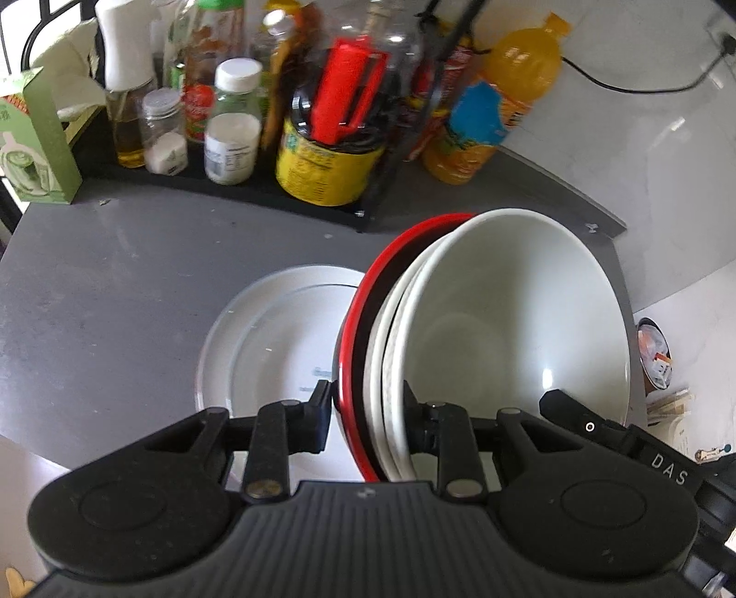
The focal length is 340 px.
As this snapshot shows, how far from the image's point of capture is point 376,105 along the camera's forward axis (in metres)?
0.251

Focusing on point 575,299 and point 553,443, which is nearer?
point 553,443

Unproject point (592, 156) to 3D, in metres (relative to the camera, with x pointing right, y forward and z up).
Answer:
(0.388, 0.445, 0.253)

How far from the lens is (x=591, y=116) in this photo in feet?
1.230

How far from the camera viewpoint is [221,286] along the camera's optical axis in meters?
0.295

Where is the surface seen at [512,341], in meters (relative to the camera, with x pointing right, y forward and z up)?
(0.083, 0.178, -0.020)

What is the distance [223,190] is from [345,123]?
0.146 m

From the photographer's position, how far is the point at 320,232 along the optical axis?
1.155ft

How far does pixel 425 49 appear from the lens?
0.817ft

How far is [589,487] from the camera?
0.050 m

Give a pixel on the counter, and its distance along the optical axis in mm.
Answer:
(115, 295), 255 mm

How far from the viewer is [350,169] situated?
0.288 meters

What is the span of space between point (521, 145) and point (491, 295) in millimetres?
428

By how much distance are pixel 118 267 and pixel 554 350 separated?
1.183 feet

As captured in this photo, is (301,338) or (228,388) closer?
(228,388)

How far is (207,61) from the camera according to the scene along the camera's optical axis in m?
0.226

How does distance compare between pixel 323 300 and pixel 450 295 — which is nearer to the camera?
pixel 450 295

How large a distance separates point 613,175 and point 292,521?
0.687 m
